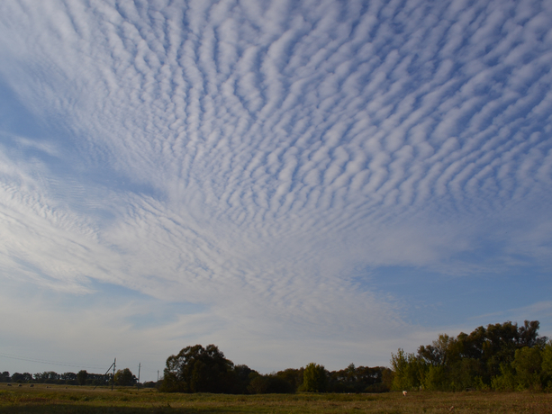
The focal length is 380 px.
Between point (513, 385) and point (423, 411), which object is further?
point (513, 385)

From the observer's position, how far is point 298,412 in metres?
24.8

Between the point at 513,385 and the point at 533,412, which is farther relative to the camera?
the point at 513,385

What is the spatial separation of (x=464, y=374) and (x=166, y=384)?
52.5 m

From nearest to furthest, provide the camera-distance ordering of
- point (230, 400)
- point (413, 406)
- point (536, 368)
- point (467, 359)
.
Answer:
point (413, 406), point (230, 400), point (536, 368), point (467, 359)

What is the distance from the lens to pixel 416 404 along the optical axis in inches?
1265

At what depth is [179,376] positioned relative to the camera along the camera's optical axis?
2619 inches

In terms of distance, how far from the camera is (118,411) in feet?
82.9

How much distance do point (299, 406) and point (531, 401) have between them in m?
19.6

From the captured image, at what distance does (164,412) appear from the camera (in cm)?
2474

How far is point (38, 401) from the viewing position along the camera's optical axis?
104ft

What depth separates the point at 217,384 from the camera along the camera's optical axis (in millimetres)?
67001

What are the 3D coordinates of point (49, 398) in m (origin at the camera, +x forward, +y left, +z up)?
(36.72, 22.20, -18.82)

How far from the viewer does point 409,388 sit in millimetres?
77017

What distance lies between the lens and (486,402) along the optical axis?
32.3 m

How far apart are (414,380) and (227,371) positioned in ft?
123

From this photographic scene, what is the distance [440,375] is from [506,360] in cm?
1160

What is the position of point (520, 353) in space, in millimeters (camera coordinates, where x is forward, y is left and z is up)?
(60800, -37837, -22861)

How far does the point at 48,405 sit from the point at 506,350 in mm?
73673

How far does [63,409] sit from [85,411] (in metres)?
1.66

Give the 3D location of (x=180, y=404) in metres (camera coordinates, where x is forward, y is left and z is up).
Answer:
(32.55, 8.24, -17.02)

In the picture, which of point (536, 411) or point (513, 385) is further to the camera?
point (513, 385)

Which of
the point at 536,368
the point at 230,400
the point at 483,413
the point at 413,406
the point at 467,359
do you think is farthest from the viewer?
the point at 467,359
